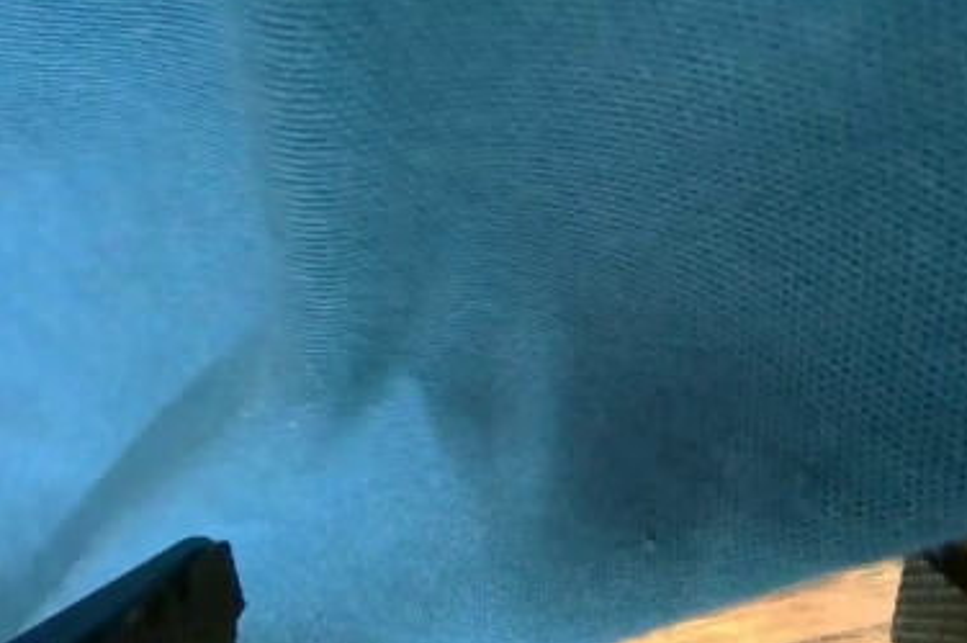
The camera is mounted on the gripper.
left-right and up-down from the gripper axis to the cloth at (582,222) - right by 2 mm / up by 36 mm
the cloth at (582,222) camera range - 99 mm
